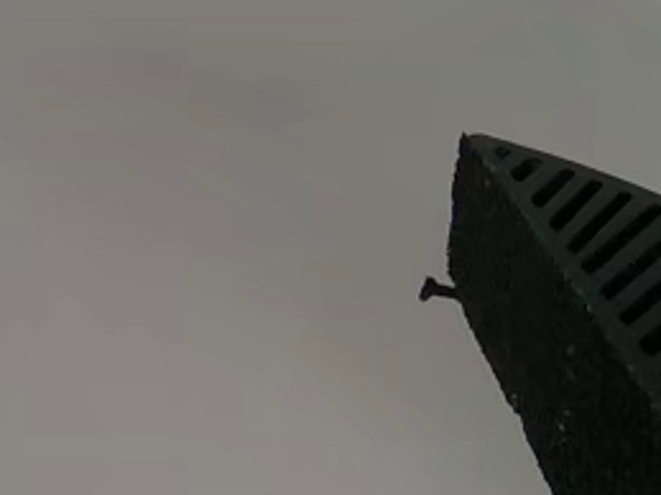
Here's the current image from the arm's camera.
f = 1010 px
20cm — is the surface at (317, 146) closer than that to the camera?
No
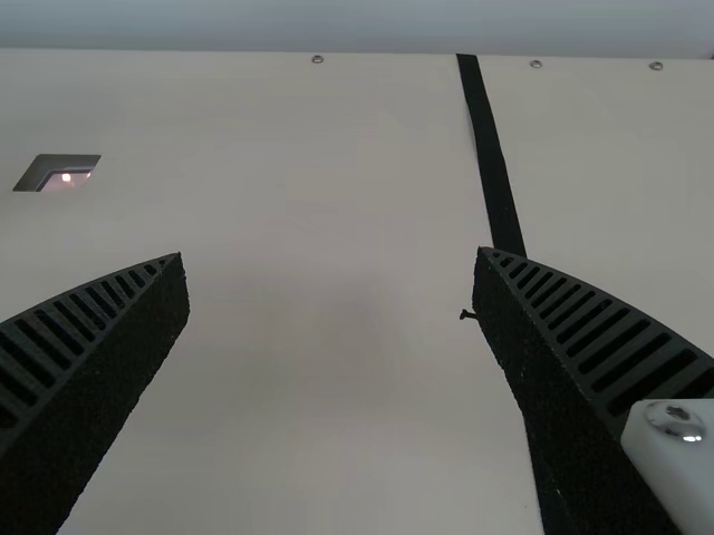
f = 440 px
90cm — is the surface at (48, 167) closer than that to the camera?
Yes
